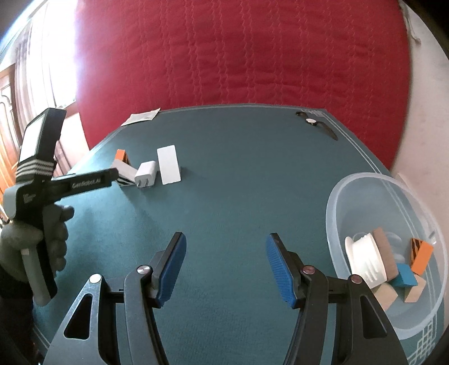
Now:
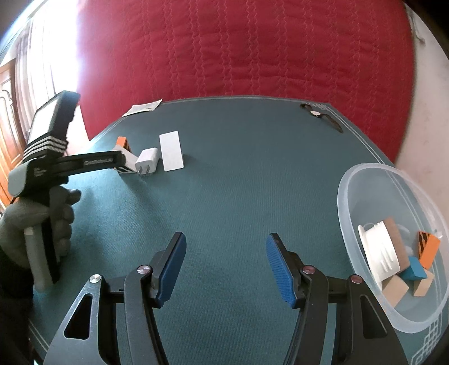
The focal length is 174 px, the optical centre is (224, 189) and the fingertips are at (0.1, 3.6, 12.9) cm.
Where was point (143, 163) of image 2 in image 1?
[142, 177]
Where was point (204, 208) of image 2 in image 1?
[200, 220]
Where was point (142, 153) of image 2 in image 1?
[141, 166]
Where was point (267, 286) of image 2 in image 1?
[264, 290]
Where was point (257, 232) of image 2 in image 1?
[250, 242]
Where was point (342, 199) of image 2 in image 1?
[330, 212]
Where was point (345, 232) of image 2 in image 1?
[331, 244]
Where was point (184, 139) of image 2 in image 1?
[181, 151]
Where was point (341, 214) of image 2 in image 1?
[329, 227]
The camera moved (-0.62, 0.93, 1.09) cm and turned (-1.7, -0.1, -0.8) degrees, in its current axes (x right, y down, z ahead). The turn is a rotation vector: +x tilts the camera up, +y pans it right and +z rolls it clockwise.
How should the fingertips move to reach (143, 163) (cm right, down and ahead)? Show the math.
Match in image 1: (142, 177)
Lens distortion: small
With the camera's turn undone = (142, 177) rotated by (1.7, 0.1, 0.8) degrees = (142, 171)
Shift in y = 171 - 163 = 8 px, too small to triangulate
Depth by eye ≈ 22.7 cm
Right of the camera ≈ -11.6 cm
Down from the camera ≈ -3.8 cm
From the fingertips = (right, down, depth) - fingertips = (-11.6, -3.8, 22.7) - (0.1, 3.6, 12.9) = (-11.7, -7.4, 9.8) cm
Between the fingers? no
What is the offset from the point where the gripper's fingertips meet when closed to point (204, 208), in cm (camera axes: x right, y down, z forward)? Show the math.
Match in image 1: (200, 220)
Lens distortion: small
With the camera's turn undone = (200, 220) rotated by (1.7, 0.1, 0.8) degrees = (200, 214)
Shift in y = 214 - 208 = 6 px, too small to triangulate
Depth by eye ≈ 18.5 cm
Right of the camera = (x - centre x) · depth / focal length = (204 - 224) · 18.5 / 174 = -2.1 cm
Down from the camera = (y - centre y) · depth / focal length = (208 - 189) · 18.5 / 174 = 2.0 cm
From the fingertips = (right, down, depth) - fingertips = (-2.1, 2.0, 18.5) - (0.1, 3.6, 12.9) = (-2.2, -1.6, 5.6) cm
Between the fingers? no
